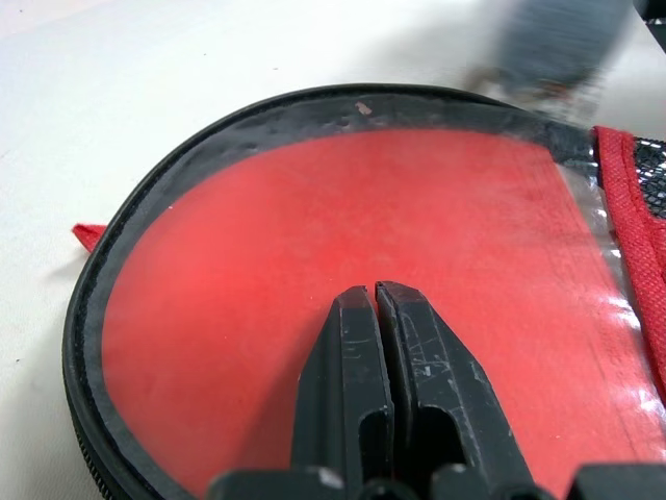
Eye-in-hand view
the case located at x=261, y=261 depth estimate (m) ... 0.121
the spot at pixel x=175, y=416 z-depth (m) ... 0.089
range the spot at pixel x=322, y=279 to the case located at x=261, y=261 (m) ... 0.019
